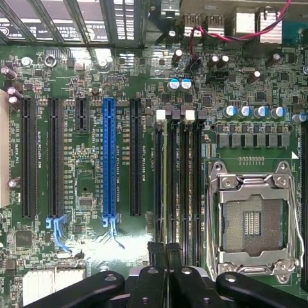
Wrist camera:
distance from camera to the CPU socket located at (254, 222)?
8 inches
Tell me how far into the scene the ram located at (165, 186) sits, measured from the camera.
8 inches
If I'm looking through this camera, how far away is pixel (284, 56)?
8 inches
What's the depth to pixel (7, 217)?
8 inches
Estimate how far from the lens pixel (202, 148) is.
8 inches
